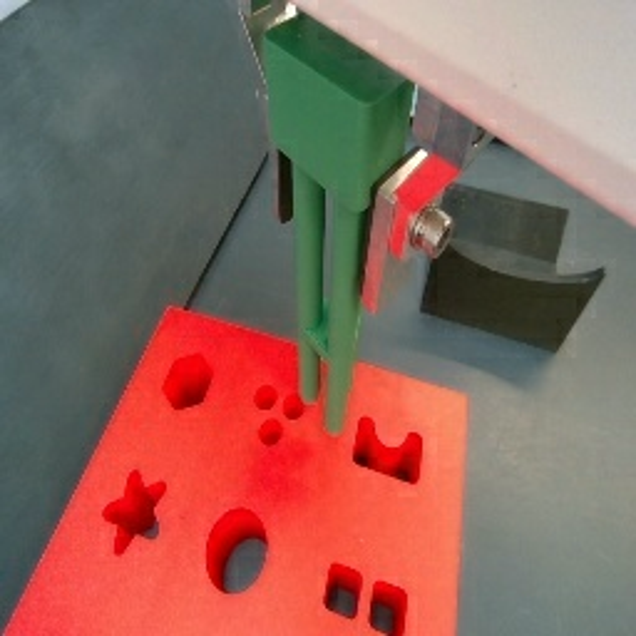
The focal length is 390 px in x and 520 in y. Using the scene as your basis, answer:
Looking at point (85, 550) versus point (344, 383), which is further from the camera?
point (85, 550)

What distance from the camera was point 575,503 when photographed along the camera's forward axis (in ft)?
0.902

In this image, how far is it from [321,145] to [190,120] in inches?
13.17

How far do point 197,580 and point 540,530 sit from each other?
0.749 feet

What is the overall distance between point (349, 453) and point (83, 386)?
20.2 centimetres

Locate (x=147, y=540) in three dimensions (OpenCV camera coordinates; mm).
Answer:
(-95, 96, 225)

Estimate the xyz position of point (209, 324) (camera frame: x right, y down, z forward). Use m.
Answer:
(-0.077, 0.002, 0.297)

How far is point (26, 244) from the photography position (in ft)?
0.918

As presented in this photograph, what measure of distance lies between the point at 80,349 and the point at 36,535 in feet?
0.324

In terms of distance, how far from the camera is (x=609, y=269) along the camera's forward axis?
375 millimetres

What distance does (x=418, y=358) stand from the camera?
335 millimetres

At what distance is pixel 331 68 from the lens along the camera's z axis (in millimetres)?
101

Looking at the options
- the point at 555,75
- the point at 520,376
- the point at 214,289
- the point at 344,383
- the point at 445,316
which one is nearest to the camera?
the point at 555,75

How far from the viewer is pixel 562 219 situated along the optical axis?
364 millimetres

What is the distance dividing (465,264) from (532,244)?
114 mm

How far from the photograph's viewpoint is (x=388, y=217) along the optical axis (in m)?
0.112

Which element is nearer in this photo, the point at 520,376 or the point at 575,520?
the point at 575,520

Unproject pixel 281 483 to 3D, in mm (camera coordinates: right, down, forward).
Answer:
(-18, 75, 238)

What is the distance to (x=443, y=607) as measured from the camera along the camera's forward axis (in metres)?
0.205

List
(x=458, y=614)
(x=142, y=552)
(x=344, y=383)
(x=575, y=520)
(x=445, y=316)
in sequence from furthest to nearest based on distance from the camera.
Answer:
(x=445, y=316) → (x=575, y=520) → (x=458, y=614) → (x=142, y=552) → (x=344, y=383)

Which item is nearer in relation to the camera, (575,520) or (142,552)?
(142,552)

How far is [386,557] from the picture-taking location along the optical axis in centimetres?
21.7
